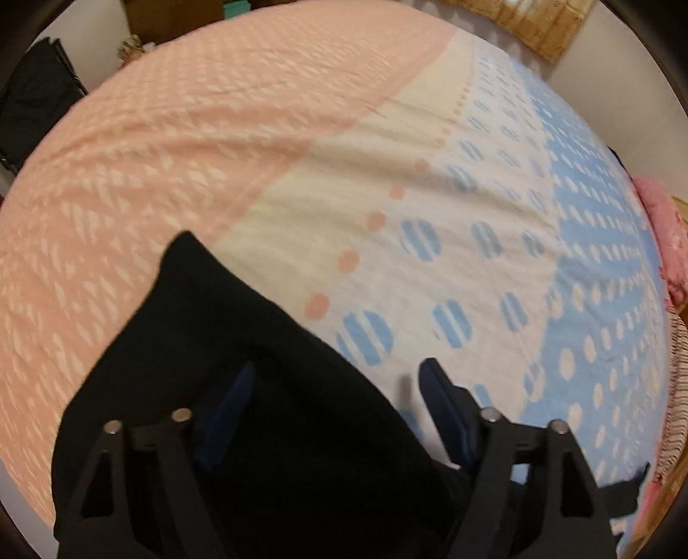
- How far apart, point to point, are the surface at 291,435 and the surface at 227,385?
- 4.0 centimetres
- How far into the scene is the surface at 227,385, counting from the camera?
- 8.5 centimetres
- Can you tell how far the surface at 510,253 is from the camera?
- 16.7 centimetres
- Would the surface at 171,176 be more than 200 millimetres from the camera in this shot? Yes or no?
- No
